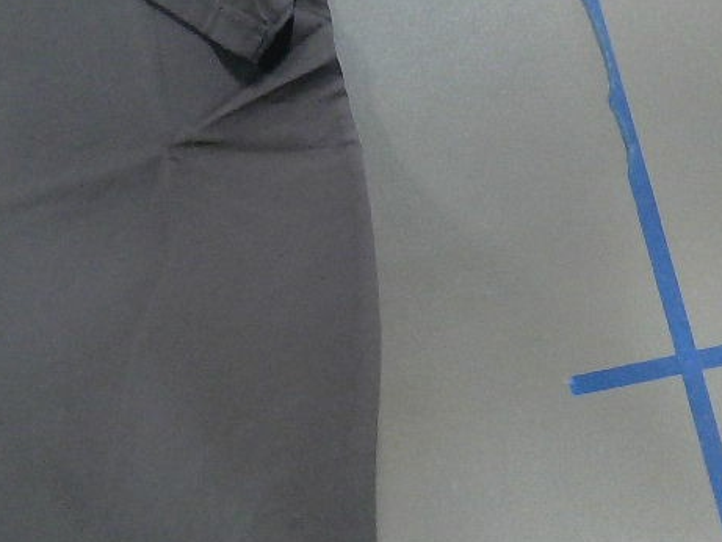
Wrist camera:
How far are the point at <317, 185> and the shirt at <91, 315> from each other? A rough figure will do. Approx. 14 centimeters
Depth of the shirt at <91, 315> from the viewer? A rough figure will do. Approx. 37 centimeters
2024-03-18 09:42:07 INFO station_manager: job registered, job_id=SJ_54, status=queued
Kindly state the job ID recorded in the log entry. SJ_54
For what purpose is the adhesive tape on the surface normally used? Masking or marking surfaces
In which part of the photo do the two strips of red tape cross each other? Lower right, but the tape is blue.
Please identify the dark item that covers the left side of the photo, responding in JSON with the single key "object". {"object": "dark fabric garment"}
